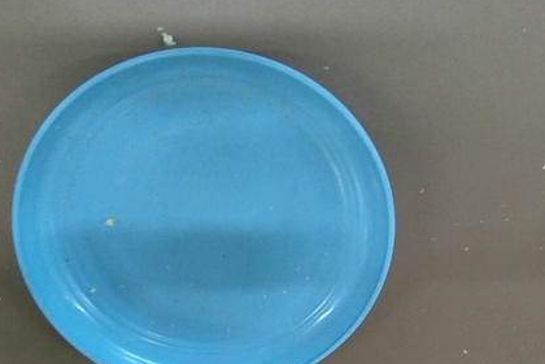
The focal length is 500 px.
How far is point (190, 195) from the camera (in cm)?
27.3
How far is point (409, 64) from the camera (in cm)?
25.0
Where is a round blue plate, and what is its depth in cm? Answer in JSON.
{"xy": [205, 207], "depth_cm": 27.6}
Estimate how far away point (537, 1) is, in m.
0.239
